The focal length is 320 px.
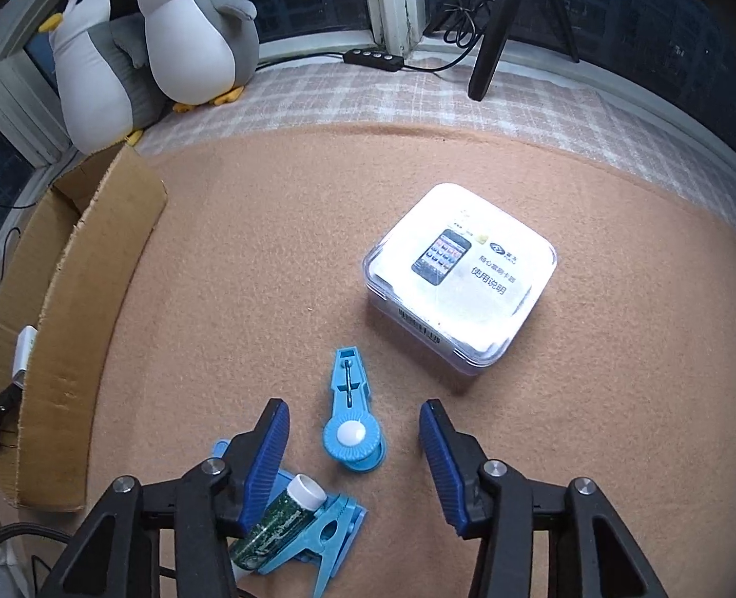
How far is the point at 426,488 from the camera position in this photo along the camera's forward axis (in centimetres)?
11.4

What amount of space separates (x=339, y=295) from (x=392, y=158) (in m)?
0.103

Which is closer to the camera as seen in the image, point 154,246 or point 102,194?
point 102,194

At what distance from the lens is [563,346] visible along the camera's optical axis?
13.2 centimetres

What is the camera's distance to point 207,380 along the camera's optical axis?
145mm

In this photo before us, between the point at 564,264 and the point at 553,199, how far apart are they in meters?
0.048

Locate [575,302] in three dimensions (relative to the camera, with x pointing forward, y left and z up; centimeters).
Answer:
(14.0, -10.9, 0.0)

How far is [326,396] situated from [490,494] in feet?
0.284

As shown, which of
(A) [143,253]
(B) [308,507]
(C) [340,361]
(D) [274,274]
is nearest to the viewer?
(B) [308,507]

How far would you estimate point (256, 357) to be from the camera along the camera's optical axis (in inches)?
5.80

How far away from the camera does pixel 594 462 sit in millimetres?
106

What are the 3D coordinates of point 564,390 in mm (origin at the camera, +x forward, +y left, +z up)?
(123, -93, -41)

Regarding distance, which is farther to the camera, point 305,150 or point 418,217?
point 305,150

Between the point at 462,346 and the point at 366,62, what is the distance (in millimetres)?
310

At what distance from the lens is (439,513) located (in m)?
0.109

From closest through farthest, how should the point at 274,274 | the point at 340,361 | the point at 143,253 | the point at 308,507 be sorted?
the point at 308,507, the point at 340,361, the point at 274,274, the point at 143,253

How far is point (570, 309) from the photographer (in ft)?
0.455

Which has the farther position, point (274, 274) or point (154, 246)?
point (154, 246)

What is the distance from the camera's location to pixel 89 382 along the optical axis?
0.138 m

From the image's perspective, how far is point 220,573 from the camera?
38 mm

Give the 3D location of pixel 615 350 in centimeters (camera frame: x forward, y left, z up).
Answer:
(12.6, -13.0, -2.3)

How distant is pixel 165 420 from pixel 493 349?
0.167 m

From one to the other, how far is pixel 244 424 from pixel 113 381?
0.107 metres
